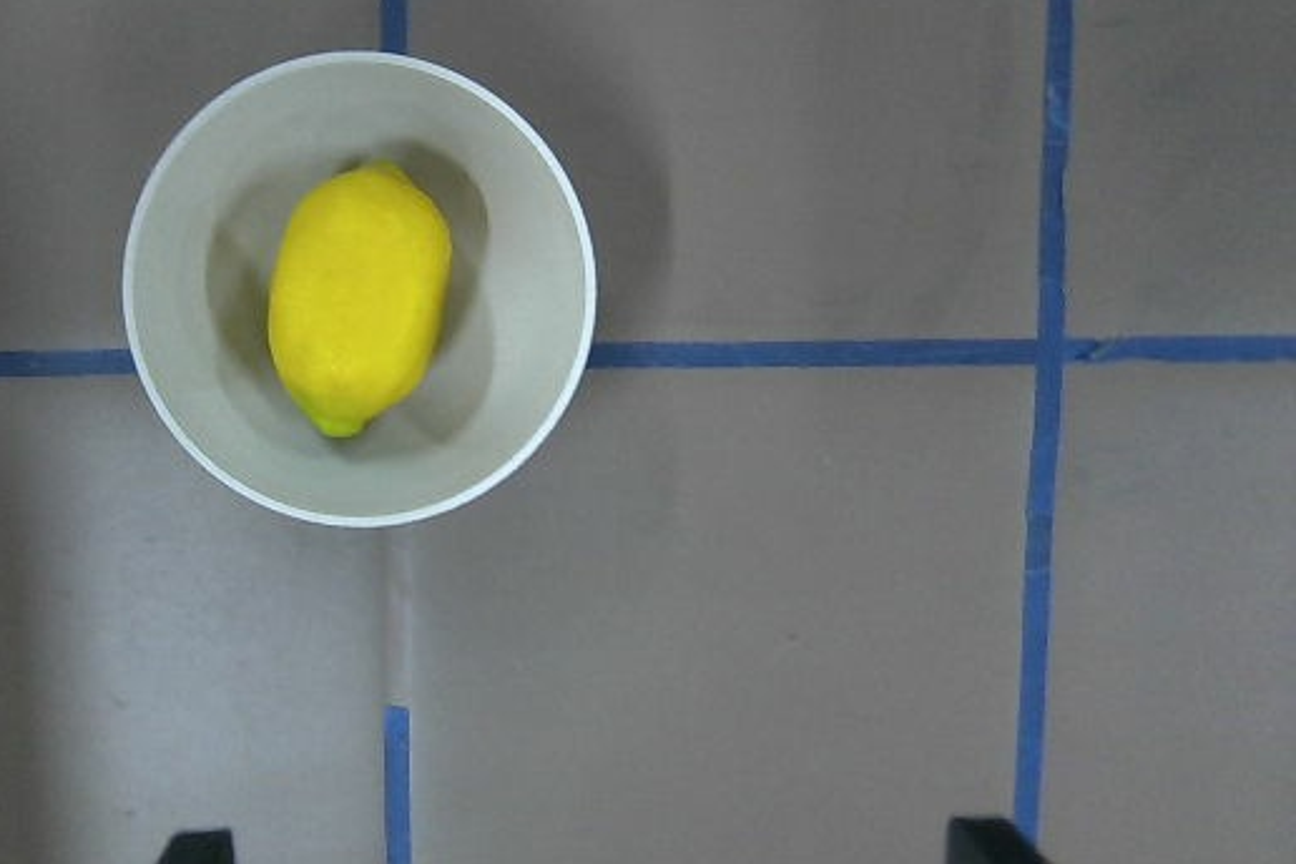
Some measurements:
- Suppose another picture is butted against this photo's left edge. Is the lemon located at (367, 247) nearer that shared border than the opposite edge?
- Yes.
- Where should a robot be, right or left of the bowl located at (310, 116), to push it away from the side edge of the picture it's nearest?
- Left.
